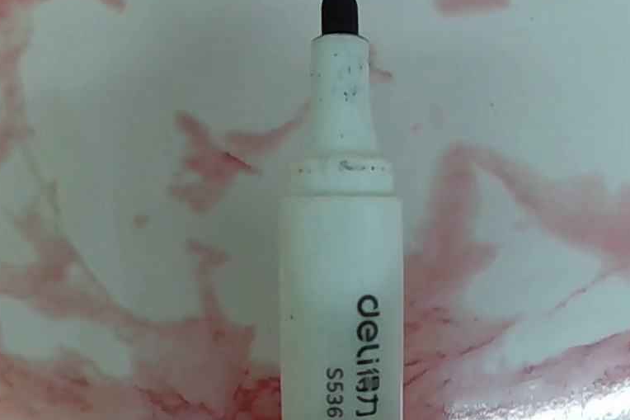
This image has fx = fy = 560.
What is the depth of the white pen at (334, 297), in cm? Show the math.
Actual size ≈ 1.4 cm
Edge pixels: (280, 297), (402, 297)
Size in the image = 402 - 280 = 122 px
Depth = focal length · actual size / size in the image = 560 · 1.4 / 122 = 6.4 cm
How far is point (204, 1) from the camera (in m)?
0.11
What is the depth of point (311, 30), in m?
0.11
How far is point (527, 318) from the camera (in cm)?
11.8
